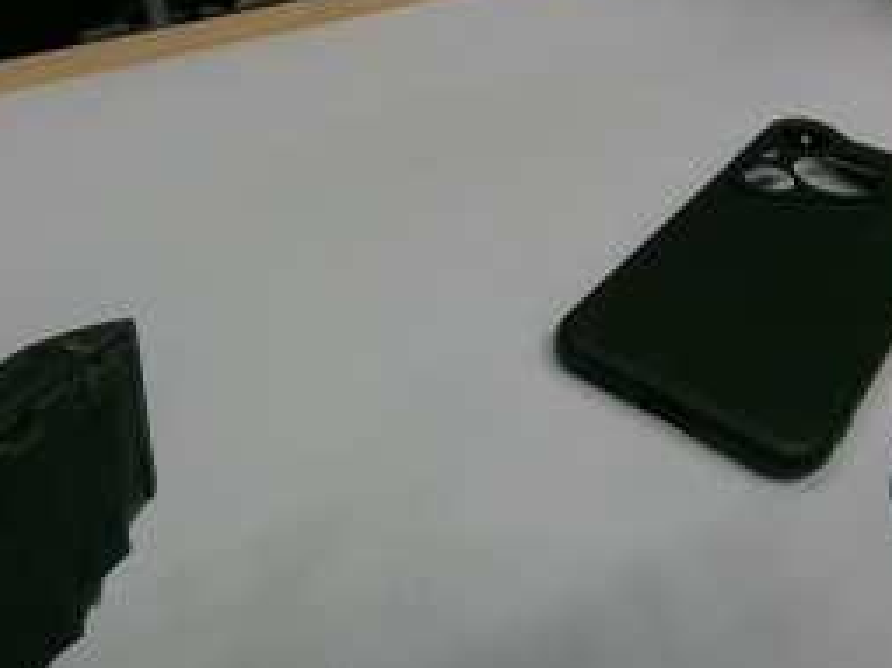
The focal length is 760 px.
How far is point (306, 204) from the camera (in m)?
0.275
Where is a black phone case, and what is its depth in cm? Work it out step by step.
Position in the image: (736, 327)
Opposite edges: (670, 221), (890, 344)
Span in the image = √((890 − 670)² + (344 − 221)²) = 252 px
True span ≈ 7.4 cm
Distance = focal length × true span ÷ span in the image = 760 × 7.4 ÷ 252 = 22.3 cm
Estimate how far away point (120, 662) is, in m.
0.152
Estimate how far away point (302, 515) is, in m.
0.178
